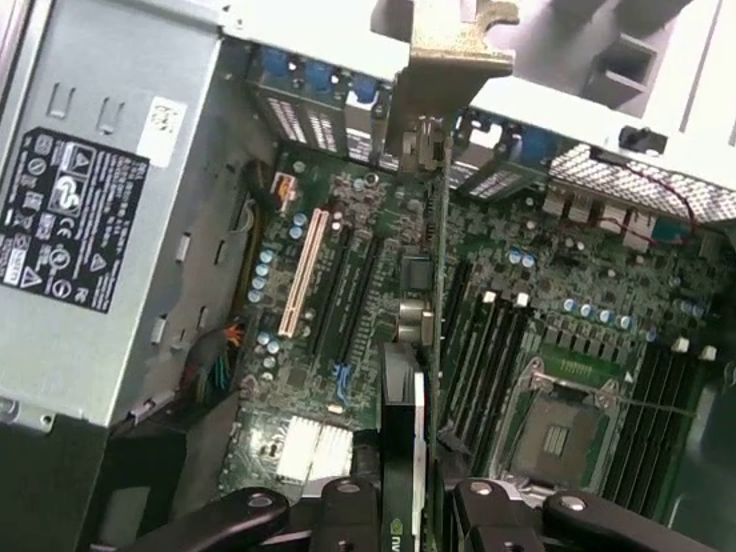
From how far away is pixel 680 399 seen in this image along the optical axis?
0.356m

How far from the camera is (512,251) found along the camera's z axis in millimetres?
350

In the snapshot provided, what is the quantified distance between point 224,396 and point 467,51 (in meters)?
0.256

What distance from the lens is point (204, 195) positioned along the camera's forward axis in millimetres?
246

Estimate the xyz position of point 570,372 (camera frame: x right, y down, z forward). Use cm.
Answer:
(13.9, 6.7, 35.7)

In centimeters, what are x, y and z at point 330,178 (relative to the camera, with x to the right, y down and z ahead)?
(-2.5, -6.6, 35.5)

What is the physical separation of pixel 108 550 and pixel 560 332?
11.28 inches

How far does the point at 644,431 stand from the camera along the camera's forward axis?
0.355m

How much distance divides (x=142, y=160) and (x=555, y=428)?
303mm

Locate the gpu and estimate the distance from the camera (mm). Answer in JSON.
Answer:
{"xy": [416, 398], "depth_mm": 134}

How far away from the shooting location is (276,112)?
0.936 feet

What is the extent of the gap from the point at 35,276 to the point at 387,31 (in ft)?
0.911

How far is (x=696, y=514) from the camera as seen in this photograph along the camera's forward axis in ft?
1.084

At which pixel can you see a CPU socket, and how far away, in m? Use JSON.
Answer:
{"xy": [563, 432], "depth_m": 0.356}

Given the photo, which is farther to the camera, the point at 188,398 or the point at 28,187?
the point at 188,398

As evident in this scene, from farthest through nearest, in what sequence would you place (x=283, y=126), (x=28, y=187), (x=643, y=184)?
(x=283, y=126) > (x=643, y=184) > (x=28, y=187)

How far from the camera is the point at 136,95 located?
20.8 cm

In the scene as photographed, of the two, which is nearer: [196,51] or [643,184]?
[196,51]

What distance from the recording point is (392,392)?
13.7cm
